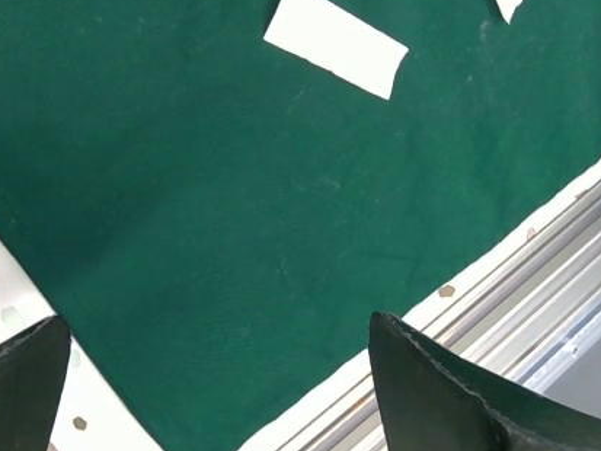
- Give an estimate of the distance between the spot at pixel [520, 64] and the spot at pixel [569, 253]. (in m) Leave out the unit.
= 0.149
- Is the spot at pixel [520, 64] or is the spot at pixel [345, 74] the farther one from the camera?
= spot at pixel [520, 64]
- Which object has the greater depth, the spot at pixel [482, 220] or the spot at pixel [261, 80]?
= spot at pixel [482, 220]
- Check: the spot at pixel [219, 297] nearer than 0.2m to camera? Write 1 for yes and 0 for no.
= 0
